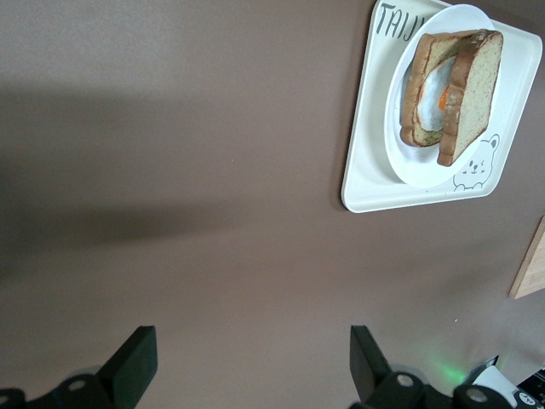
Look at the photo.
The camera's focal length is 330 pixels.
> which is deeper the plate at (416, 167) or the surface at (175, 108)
the plate at (416, 167)
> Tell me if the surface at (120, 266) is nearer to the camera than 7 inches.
no
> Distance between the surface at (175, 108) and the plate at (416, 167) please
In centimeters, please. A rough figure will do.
about 33 centimeters
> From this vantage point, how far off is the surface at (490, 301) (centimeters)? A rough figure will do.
about 83 centimeters
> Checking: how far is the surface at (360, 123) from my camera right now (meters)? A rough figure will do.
about 0.40 meters
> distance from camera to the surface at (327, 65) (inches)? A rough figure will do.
about 14 inches
